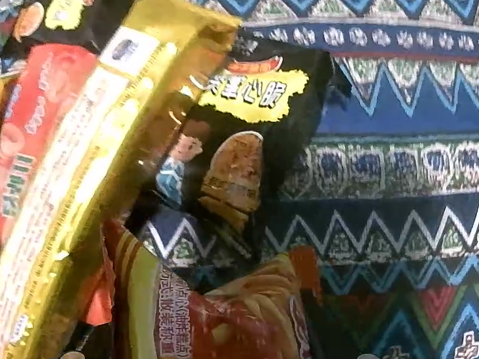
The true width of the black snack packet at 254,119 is 4.6 centimetres.
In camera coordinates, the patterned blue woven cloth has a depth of 12.8 centimetres.
